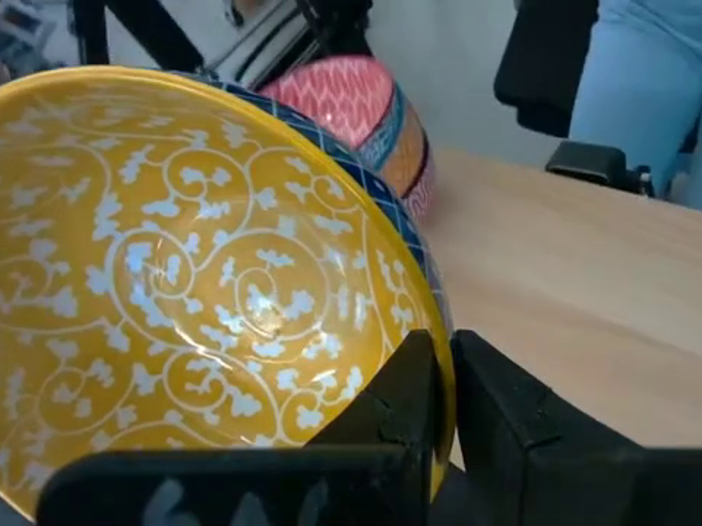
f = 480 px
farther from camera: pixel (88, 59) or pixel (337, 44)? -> pixel (337, 44)
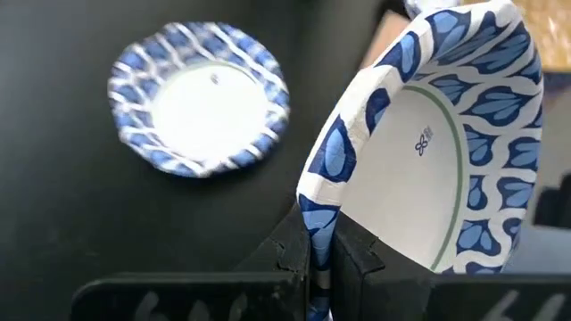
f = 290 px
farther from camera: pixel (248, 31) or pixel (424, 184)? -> pixel (248, 31)
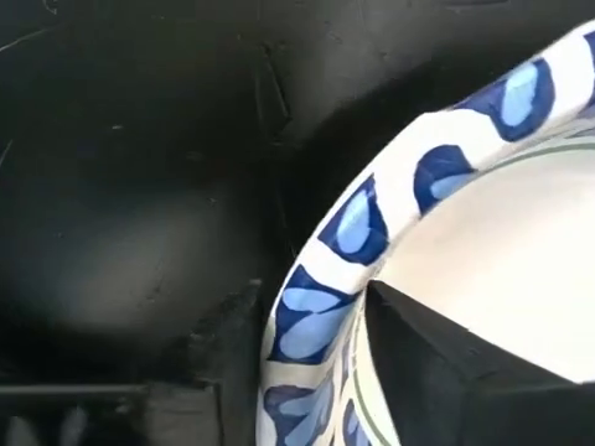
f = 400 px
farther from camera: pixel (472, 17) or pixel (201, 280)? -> pixel (201, 280)
